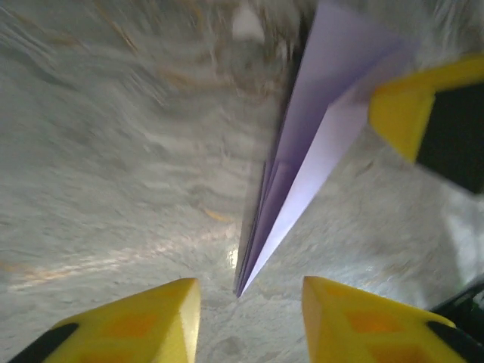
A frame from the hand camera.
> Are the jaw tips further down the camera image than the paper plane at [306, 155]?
yes
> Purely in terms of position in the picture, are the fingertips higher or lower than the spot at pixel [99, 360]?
higher
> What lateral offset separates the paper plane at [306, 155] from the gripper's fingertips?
1.5 in right
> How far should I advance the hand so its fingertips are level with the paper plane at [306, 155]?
4.6 in
